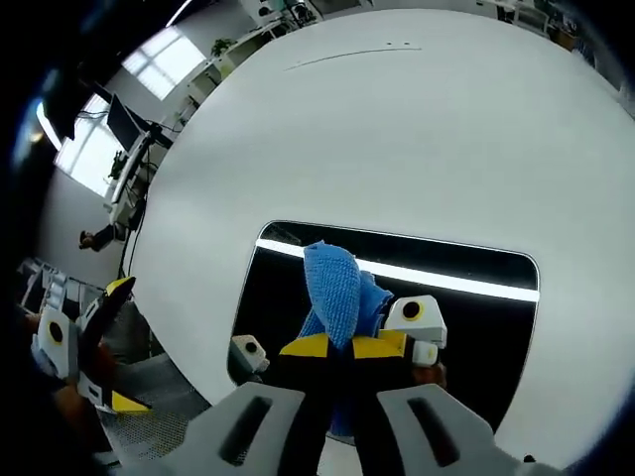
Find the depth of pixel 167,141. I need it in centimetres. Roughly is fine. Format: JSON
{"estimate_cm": 64}
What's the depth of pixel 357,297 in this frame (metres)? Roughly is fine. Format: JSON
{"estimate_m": 0.10}
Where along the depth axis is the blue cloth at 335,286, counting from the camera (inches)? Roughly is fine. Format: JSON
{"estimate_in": 4}
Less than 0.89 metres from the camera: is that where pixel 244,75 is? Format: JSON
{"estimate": true}
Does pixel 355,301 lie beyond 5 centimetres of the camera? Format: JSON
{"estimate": true}
